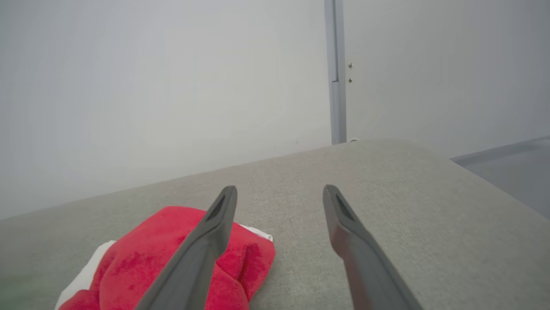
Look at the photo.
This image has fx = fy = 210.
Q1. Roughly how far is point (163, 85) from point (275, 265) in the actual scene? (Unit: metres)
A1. 0.450 metres

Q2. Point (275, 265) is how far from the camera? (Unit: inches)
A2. 8.2 inches

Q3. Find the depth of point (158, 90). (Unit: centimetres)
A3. 47.4 centimetres

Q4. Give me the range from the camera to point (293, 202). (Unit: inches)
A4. 11.1 inches

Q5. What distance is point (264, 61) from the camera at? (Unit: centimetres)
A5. 49.3 centimetres

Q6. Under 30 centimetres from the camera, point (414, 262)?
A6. Yes

